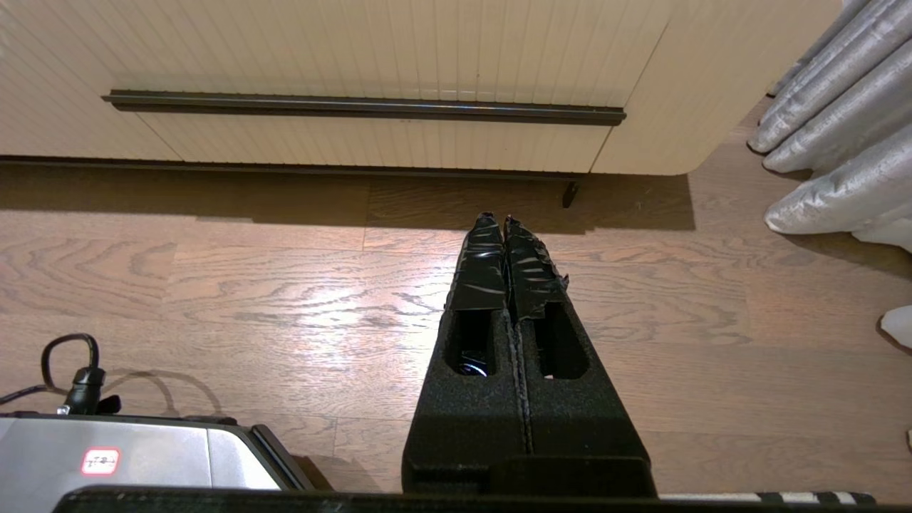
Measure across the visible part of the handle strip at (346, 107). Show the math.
Actual size ≈ 60.0 cm
Opposite edges: (103, 100), (625, 115)
Apparent size = √((625 − 103)² + (115 − 100)²) = 522 px
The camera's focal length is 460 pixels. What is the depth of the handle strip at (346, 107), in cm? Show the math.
Depth = focal length × actual size / apparent size = 460 × 60.0 / 522 = 52.9 cm
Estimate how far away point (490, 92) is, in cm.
51.2
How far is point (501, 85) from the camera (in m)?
0.50
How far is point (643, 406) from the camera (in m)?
0.67
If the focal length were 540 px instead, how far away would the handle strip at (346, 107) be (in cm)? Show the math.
Depth = focal length × actual size / apparent size = 540 × 60.0 / 522 = 62.1 cm
